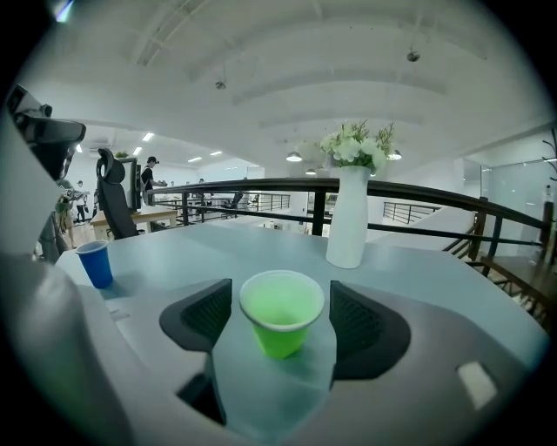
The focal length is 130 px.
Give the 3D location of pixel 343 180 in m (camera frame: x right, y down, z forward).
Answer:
(0.158, -0.096, 0.293)

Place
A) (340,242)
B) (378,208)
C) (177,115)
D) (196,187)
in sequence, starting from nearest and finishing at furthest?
(340,242), (196,187), (177,115), (378,208)

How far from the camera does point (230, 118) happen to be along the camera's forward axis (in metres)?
3.239

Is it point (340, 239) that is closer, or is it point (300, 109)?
point (340, 239)

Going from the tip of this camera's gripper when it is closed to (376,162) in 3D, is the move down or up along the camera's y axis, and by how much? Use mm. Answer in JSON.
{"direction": "up", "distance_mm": 175}

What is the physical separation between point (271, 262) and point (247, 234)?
258 mm

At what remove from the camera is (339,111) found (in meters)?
2.956

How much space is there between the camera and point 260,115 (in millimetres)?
3579

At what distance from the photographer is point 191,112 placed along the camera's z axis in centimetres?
227.5

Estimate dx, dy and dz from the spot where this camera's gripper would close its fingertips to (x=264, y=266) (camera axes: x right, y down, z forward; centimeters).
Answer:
(-2.6, 5.7, 20.3)

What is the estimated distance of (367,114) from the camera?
8.876ft

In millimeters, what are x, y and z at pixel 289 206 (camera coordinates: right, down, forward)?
(739, -928, 8344)

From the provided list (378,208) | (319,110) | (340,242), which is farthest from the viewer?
(378,208)

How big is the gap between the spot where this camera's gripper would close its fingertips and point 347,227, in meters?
0.261

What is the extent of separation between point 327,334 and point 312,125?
16.759 ft

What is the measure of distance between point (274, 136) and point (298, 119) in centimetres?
134.5

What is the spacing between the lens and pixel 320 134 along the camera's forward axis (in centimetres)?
419.9

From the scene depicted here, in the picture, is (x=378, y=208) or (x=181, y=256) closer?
(x=181, y=256)

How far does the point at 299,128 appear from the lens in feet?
13.327

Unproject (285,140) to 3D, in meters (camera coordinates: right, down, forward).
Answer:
(0.313, -3.069, 4.633)

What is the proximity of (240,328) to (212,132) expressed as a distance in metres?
4.293

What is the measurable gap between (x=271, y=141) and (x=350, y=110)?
3.237m

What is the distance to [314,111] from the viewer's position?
316.1cm

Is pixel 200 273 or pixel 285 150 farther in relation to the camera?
pixel 285 150

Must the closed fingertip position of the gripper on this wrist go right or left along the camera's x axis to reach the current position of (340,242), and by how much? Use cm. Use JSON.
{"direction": "right", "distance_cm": 16.2}

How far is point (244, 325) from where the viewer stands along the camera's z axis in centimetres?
14.4

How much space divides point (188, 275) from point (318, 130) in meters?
5.231
